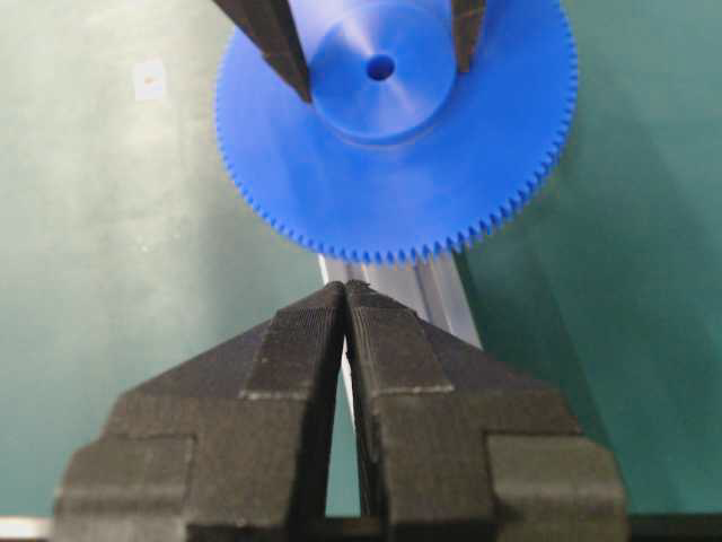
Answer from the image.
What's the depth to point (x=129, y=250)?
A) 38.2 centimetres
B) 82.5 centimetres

A) 38.2 centimetres

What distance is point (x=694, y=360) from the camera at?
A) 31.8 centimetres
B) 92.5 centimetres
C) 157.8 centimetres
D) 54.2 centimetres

A) 31.8 centimetres

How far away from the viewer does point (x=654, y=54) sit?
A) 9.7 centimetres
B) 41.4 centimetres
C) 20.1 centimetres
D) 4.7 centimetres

B) 41.4 centimetres

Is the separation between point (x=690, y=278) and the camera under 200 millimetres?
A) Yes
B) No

B) No

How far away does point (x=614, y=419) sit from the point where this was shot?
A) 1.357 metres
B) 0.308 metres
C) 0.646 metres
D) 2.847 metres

B) 0.308 metres

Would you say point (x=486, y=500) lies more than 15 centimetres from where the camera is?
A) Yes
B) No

B) No

